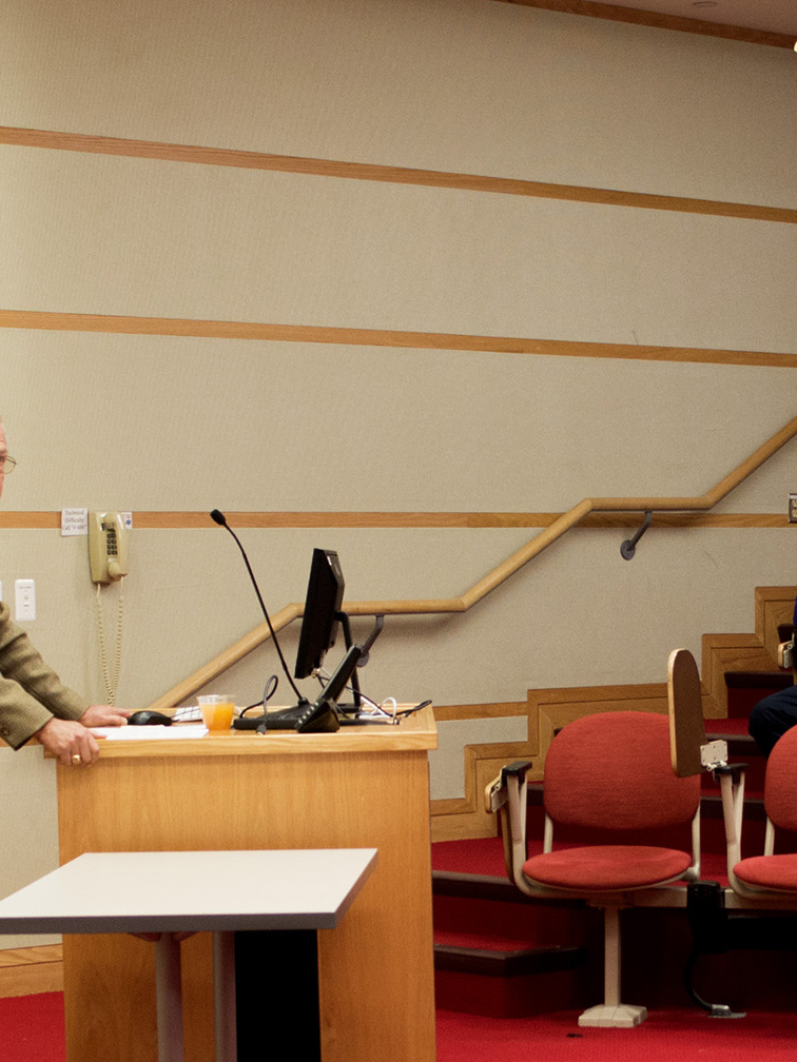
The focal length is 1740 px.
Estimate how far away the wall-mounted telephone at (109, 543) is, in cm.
573.0
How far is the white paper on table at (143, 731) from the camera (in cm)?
377.0
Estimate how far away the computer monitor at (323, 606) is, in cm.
377.9
